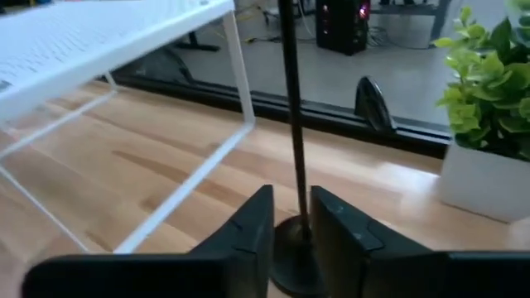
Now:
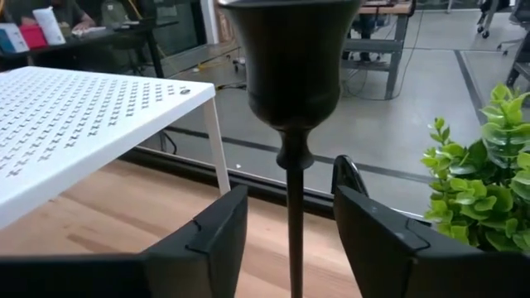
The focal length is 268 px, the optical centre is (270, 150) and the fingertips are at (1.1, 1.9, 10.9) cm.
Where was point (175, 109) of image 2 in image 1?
[194, 17]
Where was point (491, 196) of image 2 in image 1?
[507, 72]
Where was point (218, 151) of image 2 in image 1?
[239, 71]
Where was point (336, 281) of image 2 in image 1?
[350, 186]
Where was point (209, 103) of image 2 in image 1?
[229, 17]
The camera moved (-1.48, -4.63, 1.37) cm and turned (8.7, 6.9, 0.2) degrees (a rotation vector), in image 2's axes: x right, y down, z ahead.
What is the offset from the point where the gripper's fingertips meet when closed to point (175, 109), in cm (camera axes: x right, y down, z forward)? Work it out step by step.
Same point in image 1: (194, 17)
Lens distortion: small
With the camera's turn undone = (194, 17) rotated by (-8.7, -6.9, -0.2) degrees = (163, 61)
Disparity in y = 61 - 109 = -48 px
Pixels from centre = 61 - 150 = -89 px
Depth = (focal length * move down - pixels from centre * move ahead) / disparity = (268 * (-4.63) - (-89) * 1.37) / (-48) = (-1240.84 - (-121.93)) / (-48) = -1118.91 / (-48) = 23.3 cm
Right of the camera = (x - centre x) * depth / focal length = (175 - 270) * 23.3 / 268 = -8.3 cm
Down from the camera = (y - centre y) * depth / focal length = (109 - 150) * 23.3 / 268 = -3.6 cm
From the fingertips = (right, down, depth) - fingertips = (-8.3, -3.6, 23.3) - (1.1, 1.9, 10.9) = (-9.4, -5.5, 12.4) cm
Between the fingers? no
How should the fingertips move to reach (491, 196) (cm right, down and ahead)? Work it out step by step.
Same point in image 1: (507, 72)
Lens distortion: small
With the camera's turn undone = (507, 72) rotated by (-8.7, -6.9, -0.2) degrees = (449, 119)
Disparity in y = 119 - 196 = -77 px
Pixels from centre = 119 - 150 = -31 px
Depth = (focal length * move down - pixels from centre * move ahead) / disparity = (268 * (-4.63) - (-31) * 1.37) / (-77) = (-1240.84 - (-42.47)) / (-77) = -1198.37 / (-77) = 15.6 cm
Right of the camera = (x - centre x) * depth / focal length = (491 - 270) * 15.6 / 268 = 12.9 cm
Down from the camera = (y - centre y) * depth / focal length = (196 - 150) * 15.6 / 268 = 2.7 cm
From the fingertips = (right, down, depth) - fingertips = (12.9, 2.7, 15.6) - (1.1, 1.9, 10.9) = (11.8, 0.8, 4.7) cm
Between the fingers? no
